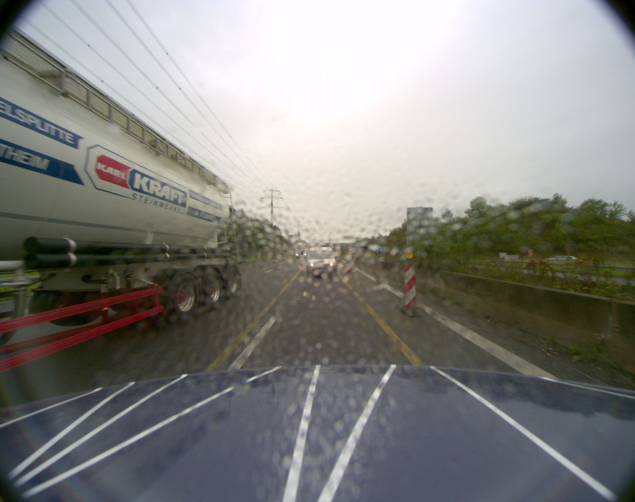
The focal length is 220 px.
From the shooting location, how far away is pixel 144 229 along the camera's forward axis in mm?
3711

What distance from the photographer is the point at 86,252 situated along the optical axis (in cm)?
300

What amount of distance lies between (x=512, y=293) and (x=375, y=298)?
3.89 meters

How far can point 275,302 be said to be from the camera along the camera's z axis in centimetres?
743

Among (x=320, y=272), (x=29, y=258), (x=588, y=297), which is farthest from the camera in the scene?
(x=320, y=272)

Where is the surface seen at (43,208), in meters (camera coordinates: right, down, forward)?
(-2.88, -0.47, 2.33)

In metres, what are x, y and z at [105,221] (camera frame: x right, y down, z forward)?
(-2.89, -0.43, 3.03)

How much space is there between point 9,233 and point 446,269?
8706mm

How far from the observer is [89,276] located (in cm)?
281

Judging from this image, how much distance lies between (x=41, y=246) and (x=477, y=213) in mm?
90898

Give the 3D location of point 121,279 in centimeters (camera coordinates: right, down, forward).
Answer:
(-344, 46, 389)

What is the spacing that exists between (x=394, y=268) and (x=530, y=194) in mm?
93183

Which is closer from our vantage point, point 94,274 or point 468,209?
point 94,274

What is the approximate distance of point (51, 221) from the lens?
2446 mm

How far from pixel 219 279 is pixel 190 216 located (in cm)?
210

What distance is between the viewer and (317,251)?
571 inches

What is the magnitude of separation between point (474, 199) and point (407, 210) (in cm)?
8159

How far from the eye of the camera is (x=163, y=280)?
4.49 meters

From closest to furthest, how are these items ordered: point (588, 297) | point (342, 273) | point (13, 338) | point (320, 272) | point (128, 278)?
point (13, 338), point (128, 278), point (588, 297), point (320, 272), point (342, 273)

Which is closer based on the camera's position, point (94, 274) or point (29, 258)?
point (29, 258)

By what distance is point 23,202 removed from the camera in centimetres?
217

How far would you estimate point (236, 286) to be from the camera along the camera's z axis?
7555 millimetres

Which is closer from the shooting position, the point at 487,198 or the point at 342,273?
the point at 342,273
